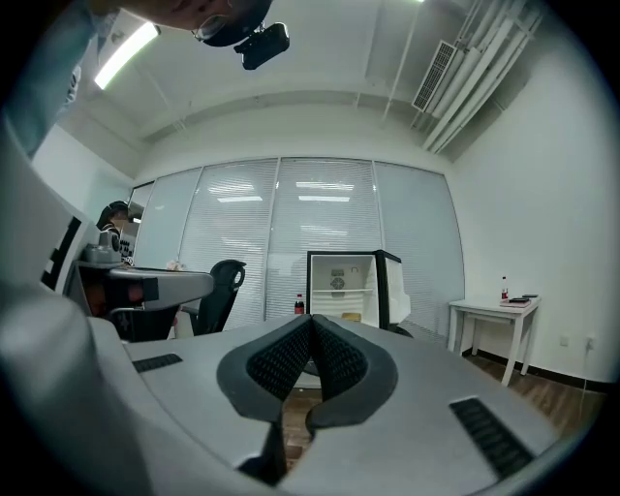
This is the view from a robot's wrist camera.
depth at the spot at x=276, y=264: 1.31 m
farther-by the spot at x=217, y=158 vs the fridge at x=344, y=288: 0.60 m
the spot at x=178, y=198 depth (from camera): 1.51 m
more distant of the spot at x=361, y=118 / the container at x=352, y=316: The spot at x=361, y=118
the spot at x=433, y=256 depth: 1.25 m
